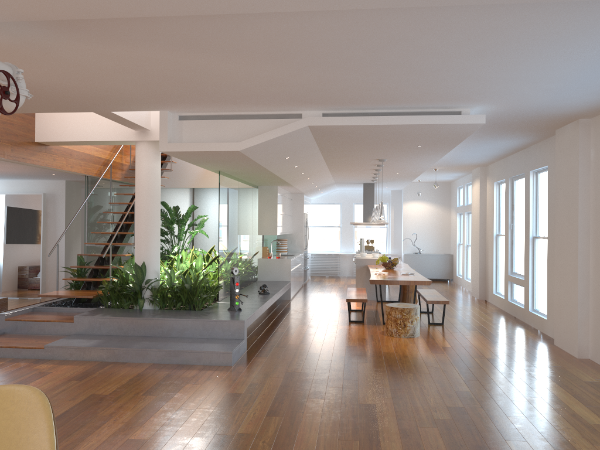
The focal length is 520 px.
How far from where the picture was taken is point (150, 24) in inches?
126

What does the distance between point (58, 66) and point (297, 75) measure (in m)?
1.88

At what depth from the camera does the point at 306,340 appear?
22.0ft

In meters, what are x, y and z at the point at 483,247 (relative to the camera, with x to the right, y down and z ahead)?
(3.73, 0.46, 10.56)

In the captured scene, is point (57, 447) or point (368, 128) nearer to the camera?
point (57, 447)

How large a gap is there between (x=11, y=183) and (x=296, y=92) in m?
8.10

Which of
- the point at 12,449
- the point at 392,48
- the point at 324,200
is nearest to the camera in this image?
the point at 12,449

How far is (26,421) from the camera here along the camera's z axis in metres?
2.30

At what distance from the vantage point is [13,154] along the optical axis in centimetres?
653

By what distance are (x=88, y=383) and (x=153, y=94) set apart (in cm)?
276

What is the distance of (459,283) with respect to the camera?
43.2 feet

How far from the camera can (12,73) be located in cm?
326

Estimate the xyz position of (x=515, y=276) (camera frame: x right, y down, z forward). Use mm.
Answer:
(3588, 862, 8636)

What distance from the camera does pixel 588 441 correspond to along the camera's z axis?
11.8 feet

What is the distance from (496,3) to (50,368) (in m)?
5.14

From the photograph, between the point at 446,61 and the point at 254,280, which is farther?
the point at 254,280

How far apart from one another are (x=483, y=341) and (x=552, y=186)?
2.30 metres

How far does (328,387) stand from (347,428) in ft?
3.12

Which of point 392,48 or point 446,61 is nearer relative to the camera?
point 392,48

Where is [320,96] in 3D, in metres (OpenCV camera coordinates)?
(0.20, -1.22, 4.96)

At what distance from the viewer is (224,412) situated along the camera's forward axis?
410 centimetres

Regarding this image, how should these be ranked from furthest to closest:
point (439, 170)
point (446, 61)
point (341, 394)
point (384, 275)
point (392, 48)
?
point (439, 170) → point (384, 275) → point (341, 394) → point (446, 61) → point (392, 48)

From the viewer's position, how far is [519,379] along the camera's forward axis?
198 inches
